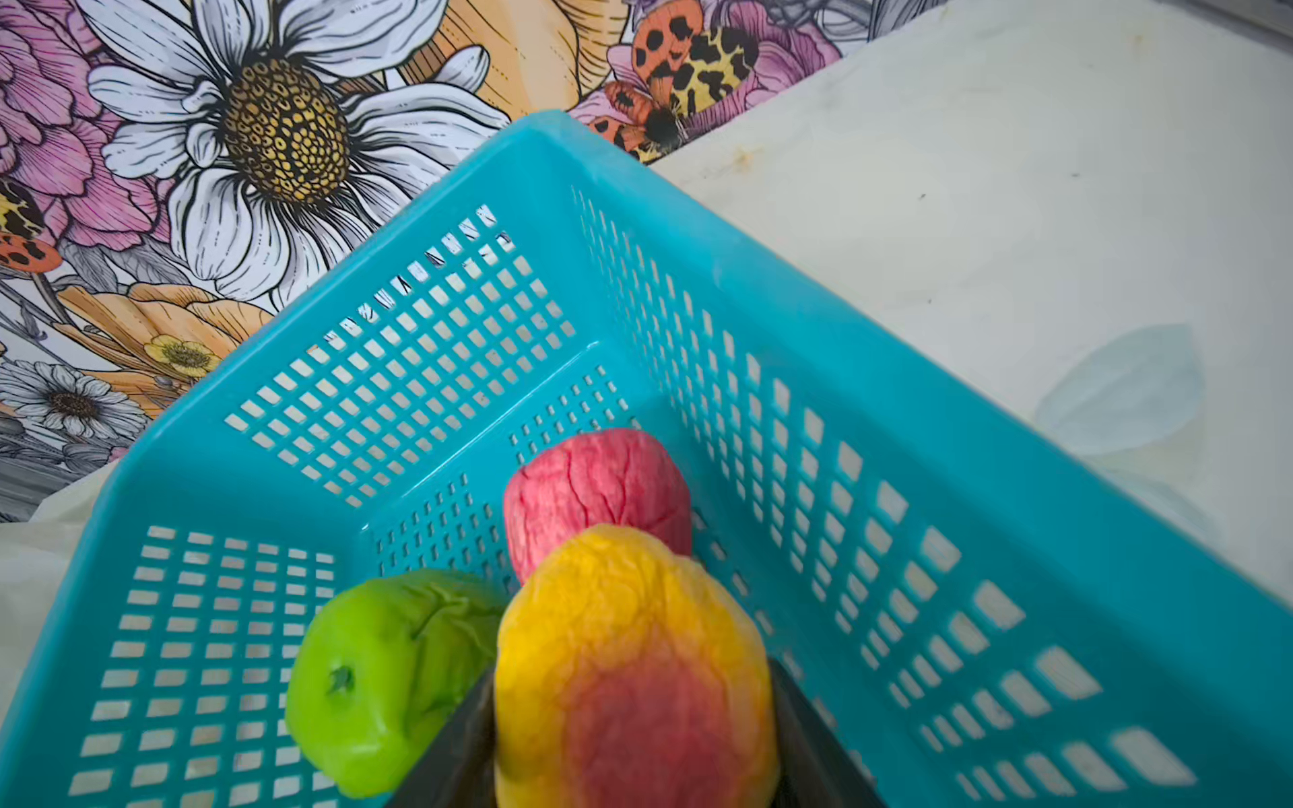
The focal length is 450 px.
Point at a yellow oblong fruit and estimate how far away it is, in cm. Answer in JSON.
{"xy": [635, 719], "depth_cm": 7.1}
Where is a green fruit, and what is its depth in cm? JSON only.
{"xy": [401, 644], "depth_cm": 14.3}
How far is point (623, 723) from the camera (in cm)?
7.0
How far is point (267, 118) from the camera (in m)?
0.329
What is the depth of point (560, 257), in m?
0.241
